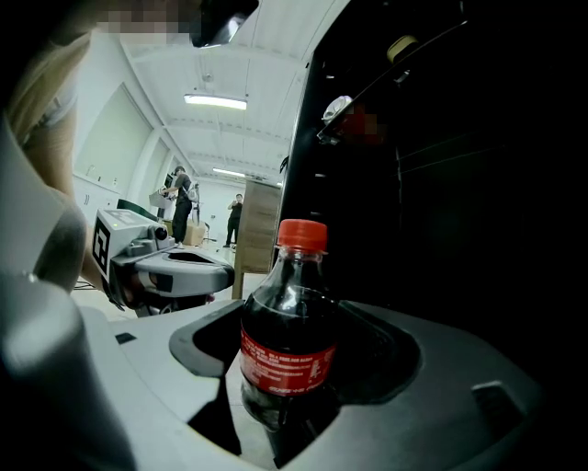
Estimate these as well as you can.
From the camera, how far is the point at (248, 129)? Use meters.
It's roughly 2.909m from the lens.

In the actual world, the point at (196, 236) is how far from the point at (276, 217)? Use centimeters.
Estimated: 340.7cm.

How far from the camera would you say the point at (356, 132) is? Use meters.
It's 0.208m away.

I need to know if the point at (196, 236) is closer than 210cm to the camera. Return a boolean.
False

